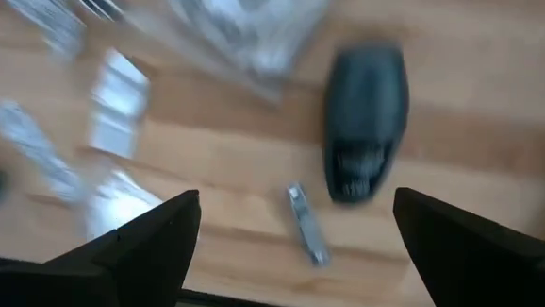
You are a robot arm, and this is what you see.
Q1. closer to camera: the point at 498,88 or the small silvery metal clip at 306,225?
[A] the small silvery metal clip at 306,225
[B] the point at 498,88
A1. [B] the point at 498,88

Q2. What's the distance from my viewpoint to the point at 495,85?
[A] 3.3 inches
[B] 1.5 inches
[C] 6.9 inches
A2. [C] 6.9 inches

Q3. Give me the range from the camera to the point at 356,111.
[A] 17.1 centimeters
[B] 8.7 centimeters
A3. [A] 17.1 centimeters

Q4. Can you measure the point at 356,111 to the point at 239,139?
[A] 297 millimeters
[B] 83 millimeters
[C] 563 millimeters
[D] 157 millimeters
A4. [B] 83 millimeters

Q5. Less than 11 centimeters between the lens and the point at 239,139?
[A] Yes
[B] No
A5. [B] No

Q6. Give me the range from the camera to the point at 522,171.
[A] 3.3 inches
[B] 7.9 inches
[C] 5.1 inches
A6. [B] 7.9 inches

